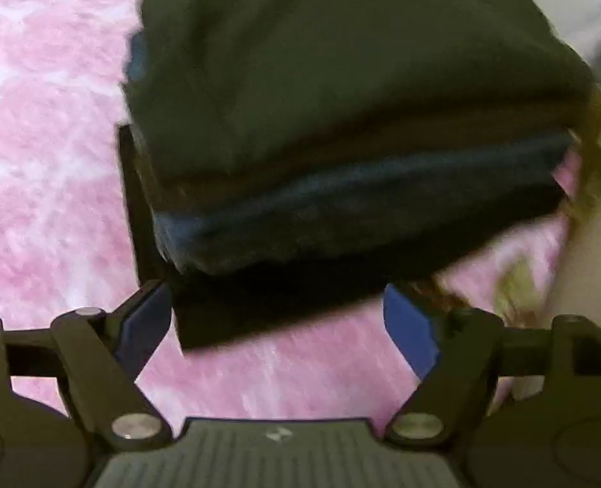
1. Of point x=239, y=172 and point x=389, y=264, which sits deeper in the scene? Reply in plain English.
Looking at point x=239, y=172 and point x=389, y=264, the one further back is point x=389, y=264.
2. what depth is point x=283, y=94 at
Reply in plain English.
Judging by eye, point x=283, y=94 is 250 millimetres from the camera.
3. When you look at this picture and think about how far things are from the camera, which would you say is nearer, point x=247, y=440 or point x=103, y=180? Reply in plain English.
Of point x=247, y=440 and point x=103, y=180, nearest the camera position is point x=247, y=440.
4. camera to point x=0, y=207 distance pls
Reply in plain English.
From the lens, point x=0, y=207 is about 376 millimetres away.
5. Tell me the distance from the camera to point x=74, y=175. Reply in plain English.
In this image, the depth of point x=74, y=175 is roughly 396 millimetres.
